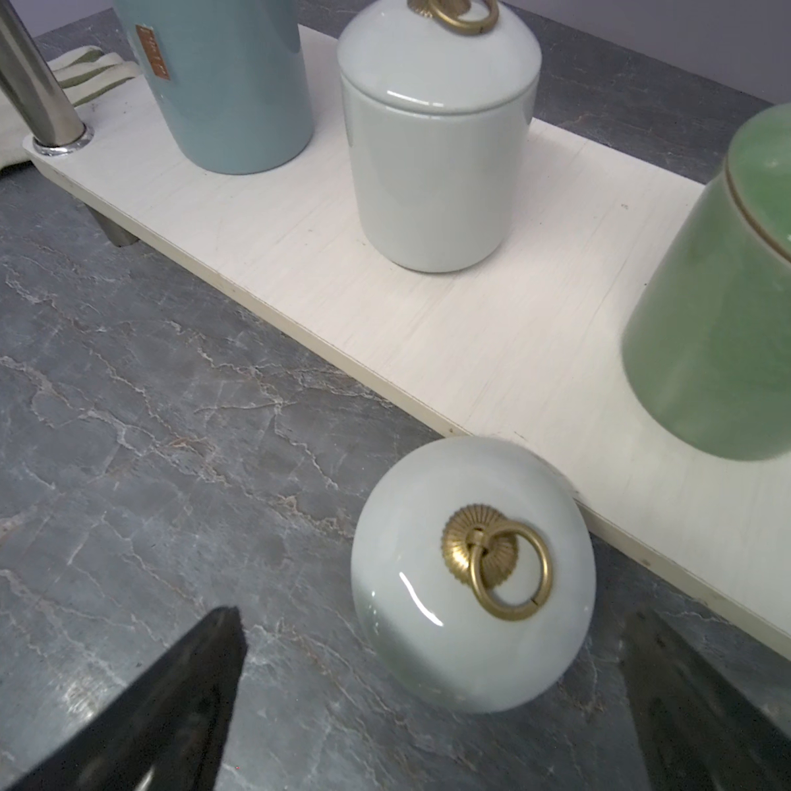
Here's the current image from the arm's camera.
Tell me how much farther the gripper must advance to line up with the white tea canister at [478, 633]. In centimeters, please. Around 1.6 centimeters
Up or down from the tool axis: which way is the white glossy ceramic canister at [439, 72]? Up
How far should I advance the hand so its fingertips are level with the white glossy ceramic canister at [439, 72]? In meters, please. Around 0.111 meters
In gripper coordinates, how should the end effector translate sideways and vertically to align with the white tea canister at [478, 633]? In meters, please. Right by 0.013 meters; down by 0.021 meters
